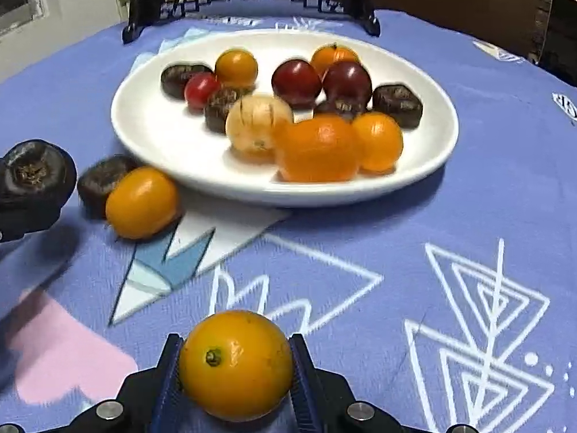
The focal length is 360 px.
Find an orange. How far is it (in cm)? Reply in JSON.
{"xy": [235, 357], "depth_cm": 9.4}
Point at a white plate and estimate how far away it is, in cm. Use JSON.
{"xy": [156, 126], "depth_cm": 24.6}
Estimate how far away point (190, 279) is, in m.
0.172
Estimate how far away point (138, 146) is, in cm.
18.8
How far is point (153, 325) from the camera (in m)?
0.156
